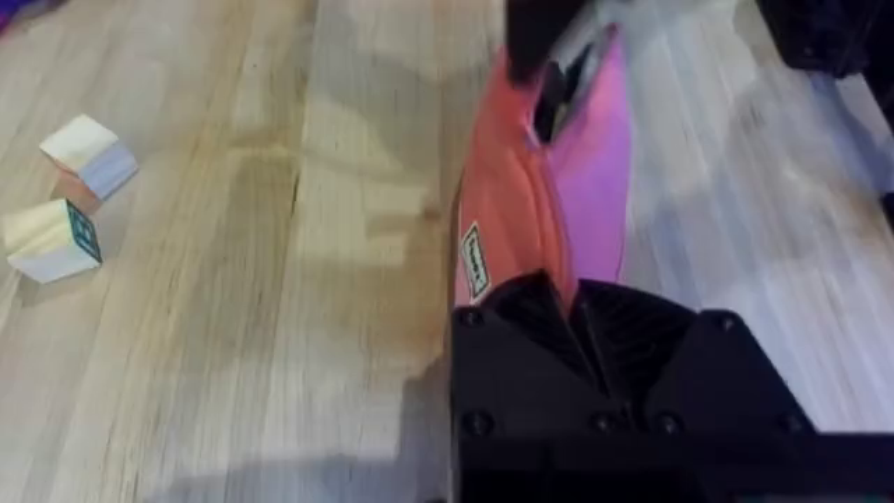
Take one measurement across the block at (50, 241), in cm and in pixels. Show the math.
Actual size ≈ 3.9 cm
Endpoints: (38, 205), (62, 277)
Size in the image = √((62 − 38)² + (277 − 205)²) = 76 px
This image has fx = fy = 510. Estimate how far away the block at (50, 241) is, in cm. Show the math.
Distance from the camera = focal length × actual size / size in the image = 510 × 3.9 / 76 = 26.2 cm
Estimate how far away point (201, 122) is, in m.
0.333
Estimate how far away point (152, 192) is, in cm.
30.6
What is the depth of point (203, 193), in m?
0.310
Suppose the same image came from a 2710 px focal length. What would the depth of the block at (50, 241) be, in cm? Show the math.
Distance from the camera = focal length × actual size / size in the image = 2710 × 3.9 / 76 = 139.1 cm
